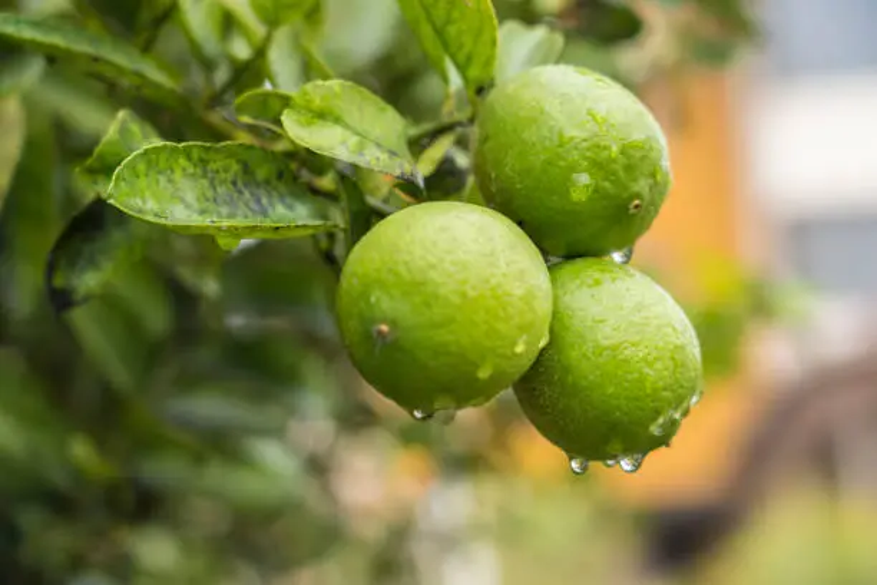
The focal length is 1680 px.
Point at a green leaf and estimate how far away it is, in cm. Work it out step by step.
Pixel: (217, 191)
Edge pixels: (113, 177), (328, 208)
Size in pixels = sqrt((328 - 113)^2 + (208 - 177)^2) = 217 px
Real size ≈ 5.1 cm
Distance from the camera = focal length * real size / size in pixels = 1680 * 5.1 / 217 = 39.5 cm
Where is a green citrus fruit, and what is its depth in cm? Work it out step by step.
Pixel: (443, 306)
Edge pixels: (351, 352), (540, 257)
Size in pixels = sqrt((540 - 351)^2 + (352 - 257)^2) = 212 px
Real size ≈ 4.7 cm
Distance from the camera = focal length * real size / size in pixels = 1680 * 4.7 / 212 = 37.2 cm
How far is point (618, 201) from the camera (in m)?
0.40
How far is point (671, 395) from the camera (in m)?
0.40
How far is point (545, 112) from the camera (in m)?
0.40
